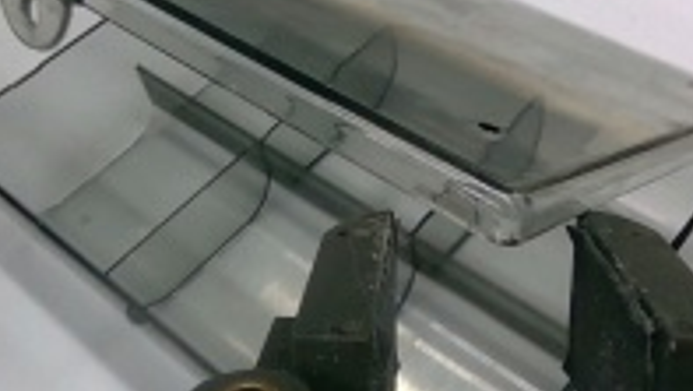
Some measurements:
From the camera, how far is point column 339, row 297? 8.4 cm
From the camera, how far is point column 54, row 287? 24.7 cm
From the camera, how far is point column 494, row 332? 20.1 cm
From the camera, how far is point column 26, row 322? 24.0 cm
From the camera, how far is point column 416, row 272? 21.6 cm
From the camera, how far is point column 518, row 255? 21.4 cm
